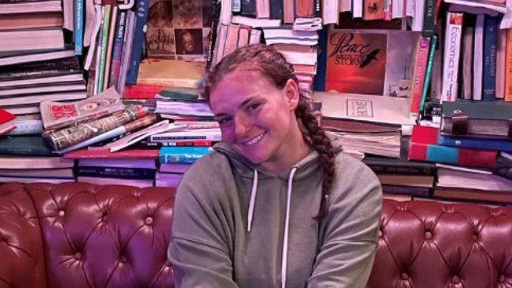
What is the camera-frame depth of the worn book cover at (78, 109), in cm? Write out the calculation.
Opposite edges: (40, 118), (121, 100)
Real size across the line of sight ≈ 28.9 cm
Size in the image = √((121 − 40)² + (118 − 100)²) = 83 px
Focal length ≈ 790 px
Distance = focal length × real size / size in the image = 790 × 28.9 / 83 = 275.1 cm
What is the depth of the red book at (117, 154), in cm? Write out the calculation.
Opposite edges: (65, 154), (158, 153)
Real size across the line of sight ≈ 31.3 cm
Size in the image = √((158 − 65)² + (154 − 153)²) = 93 px
Distance = focal length × real size / size in the image = 790 × 31.3 / 93 = 265.9 cm
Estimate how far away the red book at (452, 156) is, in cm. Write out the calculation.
Opposite edges: (409, 140), (498, 155)
Real size across the line of sight ≈ 30.0 cm
Size in the image = √((498 − 409)² + (155 − 140)²) = 90 px
Distance = focal length × real size / size in the image = 790 × 30.0 / 90 = 263.3 cm
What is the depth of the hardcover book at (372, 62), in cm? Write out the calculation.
Opposite edges: (326, 62), (413, 62)
Real size across the line of sight ≈ 32.3 cm
Size in the image = 413 − 326 = 87 px
Distance = focal length × real size / size in the image = 790 × 32.3 / 87 = 293.3 cm
